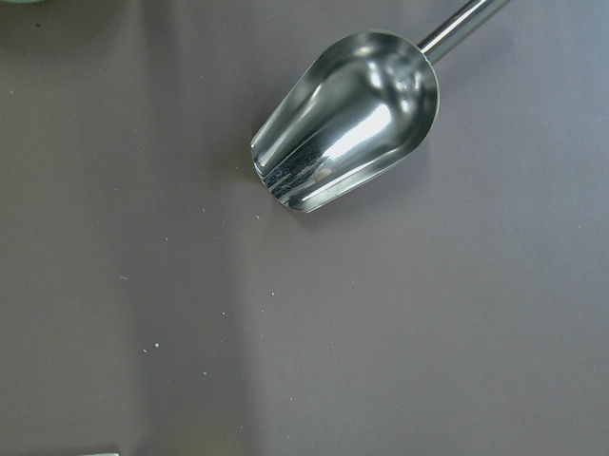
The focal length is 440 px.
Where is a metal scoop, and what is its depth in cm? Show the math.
Position in the image: (348, 120)
Opposite edges: (335, 42), (427, 134)
Apparent size = sqrt((427 - 335)^2 + (134 - 42)^2) = 130 px
True size ≈ 9.2 cm
Depth = focal length * true size / apparent size = 440 * 9.2 / 130 = 31.1 cm
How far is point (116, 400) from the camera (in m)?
0.357
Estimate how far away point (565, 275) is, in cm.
35.3
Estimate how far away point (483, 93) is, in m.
0.351
